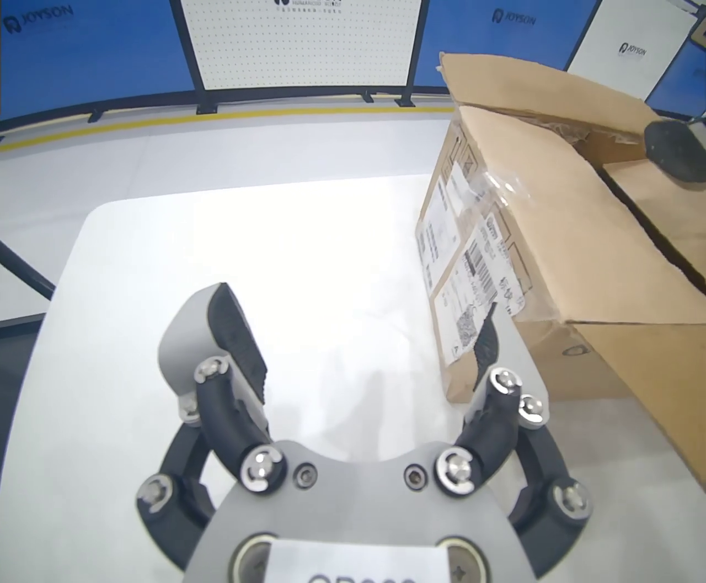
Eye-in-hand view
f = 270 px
Estimate depth: the spot at [196, 325].
1. 1.1in
2. 3.2in
3. 1.8in
2
Estimate depth: the spot at [413, 271].
1. 13.0in
2. 8.3in
1
Estimate depth: the spot at [150, 57].
1. 58.4in
2. 82.4in
1
